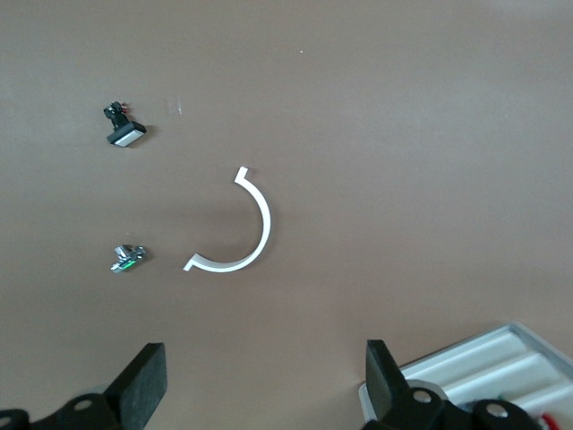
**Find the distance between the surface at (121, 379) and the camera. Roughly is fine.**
Around 12 cm.

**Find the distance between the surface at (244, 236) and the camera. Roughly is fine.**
Around 57 cm.

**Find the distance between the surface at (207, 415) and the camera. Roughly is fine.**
Around 63 cm.

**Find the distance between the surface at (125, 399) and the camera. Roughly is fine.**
Around 12 cm.

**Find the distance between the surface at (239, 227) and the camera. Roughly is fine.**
Around 57 cm.

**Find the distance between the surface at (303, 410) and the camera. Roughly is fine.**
Around 62 cm.

